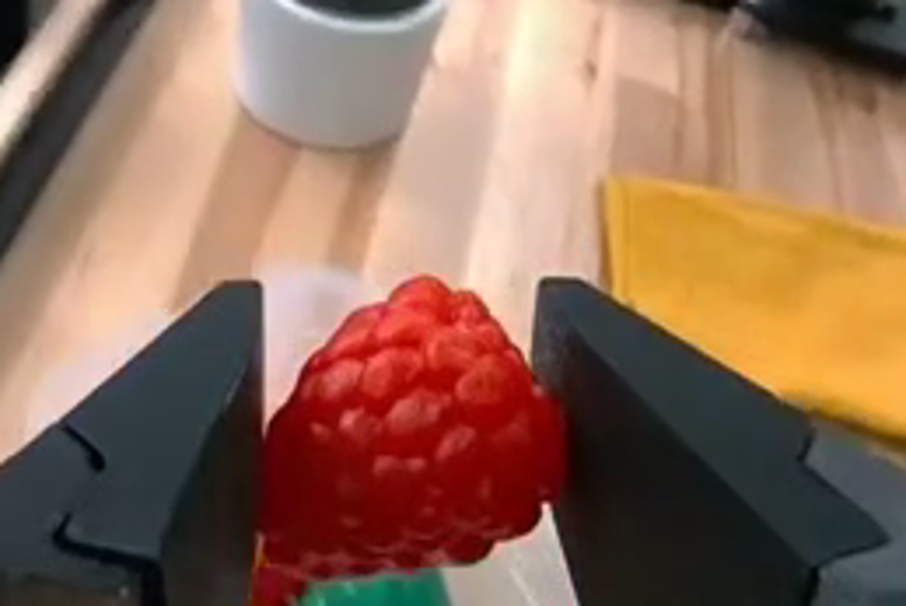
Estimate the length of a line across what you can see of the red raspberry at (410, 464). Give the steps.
True size ~ 2.3 cm
Edge pixels: (395, 294), (420, 570)
Apparent size = sqrt((420 - 395)**2 + (570 - 294)**2) = 277 px
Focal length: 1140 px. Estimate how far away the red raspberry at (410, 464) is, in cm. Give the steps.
Distance = focal length * true size / apparent size = 1140 * 2.3 / 277 = 9.5 cm
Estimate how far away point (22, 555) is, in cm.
5.7
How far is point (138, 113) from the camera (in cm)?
54.5
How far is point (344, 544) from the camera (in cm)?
9.6
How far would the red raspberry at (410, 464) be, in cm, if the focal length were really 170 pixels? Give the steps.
Distance = focal length * true size / apparent size = 170 * 2.3 / 277 = 1.4 cm
